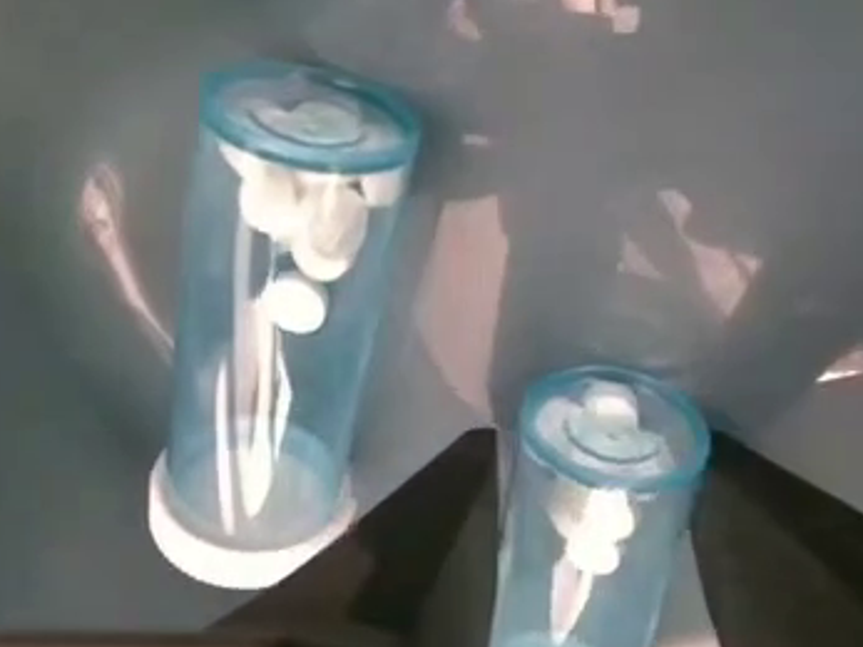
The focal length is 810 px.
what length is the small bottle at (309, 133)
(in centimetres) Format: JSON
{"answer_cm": 6.4}
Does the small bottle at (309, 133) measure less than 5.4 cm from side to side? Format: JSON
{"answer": true}
